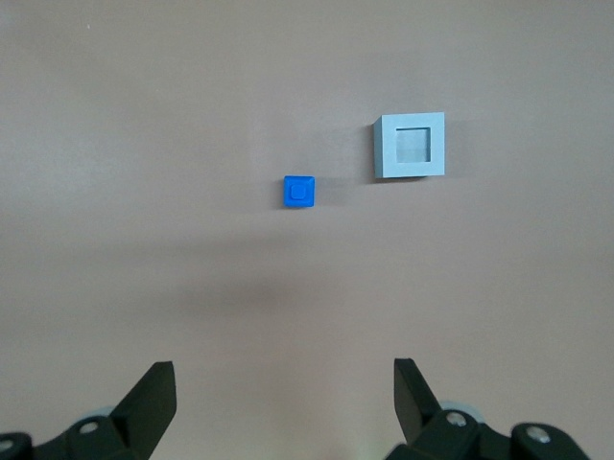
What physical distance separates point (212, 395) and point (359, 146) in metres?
0.521

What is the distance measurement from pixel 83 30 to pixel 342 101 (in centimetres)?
43.4

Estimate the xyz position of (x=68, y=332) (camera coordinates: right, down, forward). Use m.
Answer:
(-0.442, 0.185, 0.666)

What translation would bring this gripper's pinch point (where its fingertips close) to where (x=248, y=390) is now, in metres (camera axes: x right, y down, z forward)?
(-0.105, 0.241, 0.522)

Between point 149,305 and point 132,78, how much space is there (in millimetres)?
388

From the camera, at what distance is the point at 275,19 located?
0.587m

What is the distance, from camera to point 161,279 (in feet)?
2.132

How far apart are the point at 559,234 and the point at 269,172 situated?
509 millimetres

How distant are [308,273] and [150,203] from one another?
0.297 m

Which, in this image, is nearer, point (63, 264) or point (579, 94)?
point (579, 94)

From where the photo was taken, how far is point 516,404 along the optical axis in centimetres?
67.4

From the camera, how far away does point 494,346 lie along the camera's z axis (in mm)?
659

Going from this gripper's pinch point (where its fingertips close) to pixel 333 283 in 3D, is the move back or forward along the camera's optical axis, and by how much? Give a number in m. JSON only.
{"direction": "forward", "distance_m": 0.492}

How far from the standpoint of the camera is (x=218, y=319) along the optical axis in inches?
25.94

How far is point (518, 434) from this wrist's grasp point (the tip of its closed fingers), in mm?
90

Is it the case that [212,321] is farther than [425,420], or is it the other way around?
[212,321]

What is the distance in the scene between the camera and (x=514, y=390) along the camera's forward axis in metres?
0.670

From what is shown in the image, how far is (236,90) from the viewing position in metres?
0.604

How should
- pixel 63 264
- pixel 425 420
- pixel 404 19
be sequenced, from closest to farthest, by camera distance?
pixel 425 420 < pixel 404 19 < pixel 63 264

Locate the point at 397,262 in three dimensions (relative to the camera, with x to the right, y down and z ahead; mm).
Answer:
(150, 54, 640)

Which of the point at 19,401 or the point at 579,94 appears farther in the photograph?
the point at 19,401

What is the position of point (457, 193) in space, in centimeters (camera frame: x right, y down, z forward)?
(24.6, -6.4, 62.2)

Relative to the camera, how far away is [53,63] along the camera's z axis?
601 mm

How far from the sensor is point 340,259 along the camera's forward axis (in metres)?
0.641

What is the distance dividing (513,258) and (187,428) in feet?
2.199

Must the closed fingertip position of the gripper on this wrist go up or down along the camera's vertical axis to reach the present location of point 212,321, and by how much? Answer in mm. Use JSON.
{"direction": "down", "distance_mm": 109}

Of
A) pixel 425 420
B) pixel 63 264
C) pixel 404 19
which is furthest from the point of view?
pixel 63 264
